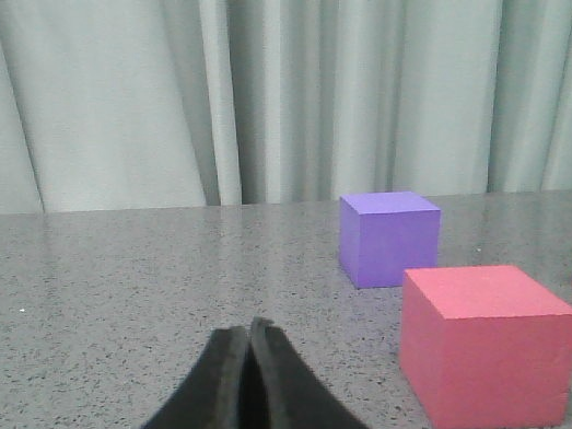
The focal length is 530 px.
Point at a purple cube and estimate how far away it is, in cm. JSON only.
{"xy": [387, 236], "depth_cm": 39.6}
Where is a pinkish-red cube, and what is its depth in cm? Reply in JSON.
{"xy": [486, 345], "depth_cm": 23.7}
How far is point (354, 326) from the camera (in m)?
0.35
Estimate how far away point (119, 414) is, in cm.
27.3
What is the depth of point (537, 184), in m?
0.68
